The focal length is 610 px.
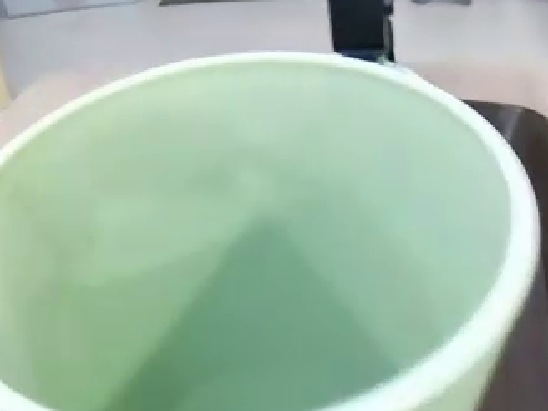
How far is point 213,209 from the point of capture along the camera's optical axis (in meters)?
0.124

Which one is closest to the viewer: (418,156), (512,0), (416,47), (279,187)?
(418,156)

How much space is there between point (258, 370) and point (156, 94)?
0.071 metres

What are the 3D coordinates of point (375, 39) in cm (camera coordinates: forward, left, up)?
(31.7, -5.4, 9.0)

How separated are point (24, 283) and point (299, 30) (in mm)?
2909

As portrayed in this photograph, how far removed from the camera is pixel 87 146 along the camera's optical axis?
106 mm

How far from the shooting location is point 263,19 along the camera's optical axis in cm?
306.1

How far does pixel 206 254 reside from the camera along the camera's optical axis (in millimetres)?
128

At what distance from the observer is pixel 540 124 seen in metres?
0.366

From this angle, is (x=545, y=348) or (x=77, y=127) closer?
(x=77, y=127)

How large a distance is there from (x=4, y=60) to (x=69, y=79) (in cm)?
295.3

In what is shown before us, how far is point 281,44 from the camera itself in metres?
2.761

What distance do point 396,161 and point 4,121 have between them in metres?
0.475

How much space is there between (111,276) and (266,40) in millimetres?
2798

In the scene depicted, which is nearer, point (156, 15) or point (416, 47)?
point (416, 47)

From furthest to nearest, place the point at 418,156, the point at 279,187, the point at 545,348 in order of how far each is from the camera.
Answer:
the point at 545,348, the point at 279,187, the point at 418,156

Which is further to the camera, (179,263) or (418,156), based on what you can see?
(179,263)

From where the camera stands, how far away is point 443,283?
0.104m

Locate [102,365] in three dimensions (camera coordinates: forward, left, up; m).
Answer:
(0.118, 0.035, -0.032)

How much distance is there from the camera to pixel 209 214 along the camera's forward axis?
0.406 ft

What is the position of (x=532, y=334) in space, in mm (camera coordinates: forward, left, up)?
(256, -119, -56)

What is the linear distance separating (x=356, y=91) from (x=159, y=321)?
65 mm

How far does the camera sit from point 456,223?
9.6 cm
